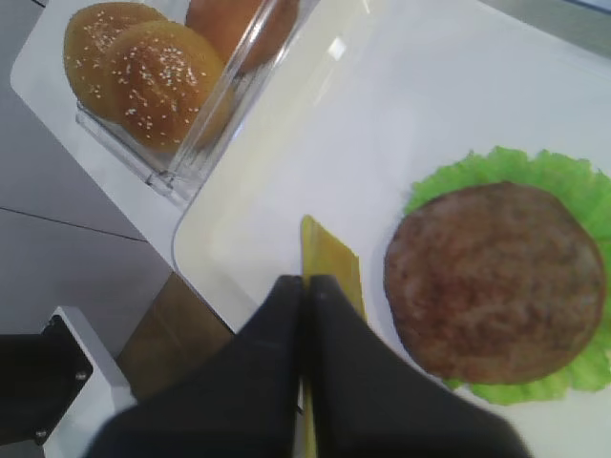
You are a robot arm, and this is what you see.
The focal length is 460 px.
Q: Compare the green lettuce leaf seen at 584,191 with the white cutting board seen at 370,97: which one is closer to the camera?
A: the green lettuce leaf
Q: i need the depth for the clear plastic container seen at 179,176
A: approx. 32.7 centimeters
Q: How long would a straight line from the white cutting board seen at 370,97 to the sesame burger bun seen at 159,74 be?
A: approx. 14.8 centimeters
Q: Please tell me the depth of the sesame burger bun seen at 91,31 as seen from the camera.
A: approx. 35.0 centimeters
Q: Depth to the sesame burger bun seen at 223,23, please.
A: approx. 34.8 centimeters
